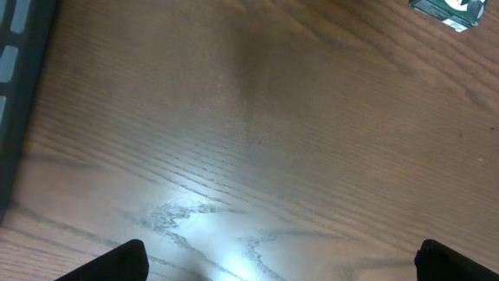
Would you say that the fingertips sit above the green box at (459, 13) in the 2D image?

no

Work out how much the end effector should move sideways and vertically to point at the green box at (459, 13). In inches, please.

right: 6.6, up: 3.1

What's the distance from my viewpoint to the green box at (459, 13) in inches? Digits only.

10.1

